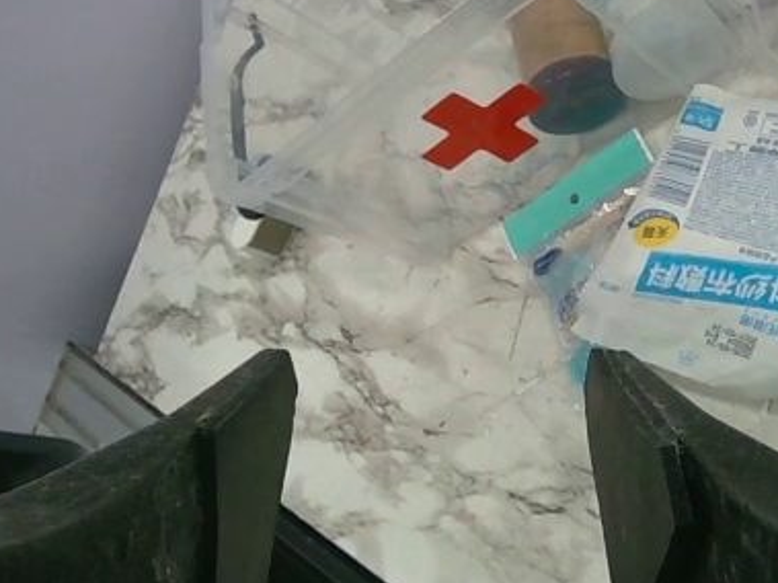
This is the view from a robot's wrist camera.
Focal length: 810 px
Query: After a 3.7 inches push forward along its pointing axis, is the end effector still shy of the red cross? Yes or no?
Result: yes
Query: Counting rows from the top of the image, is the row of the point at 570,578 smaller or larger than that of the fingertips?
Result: The row number is larger for the point at 570,578.
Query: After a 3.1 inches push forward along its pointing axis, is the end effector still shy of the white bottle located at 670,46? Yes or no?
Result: yes
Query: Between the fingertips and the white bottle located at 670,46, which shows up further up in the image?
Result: The white bottle located at 670,46 is further up in the image.
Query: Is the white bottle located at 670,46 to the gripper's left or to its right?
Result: The white bottle located at 670,46? right.
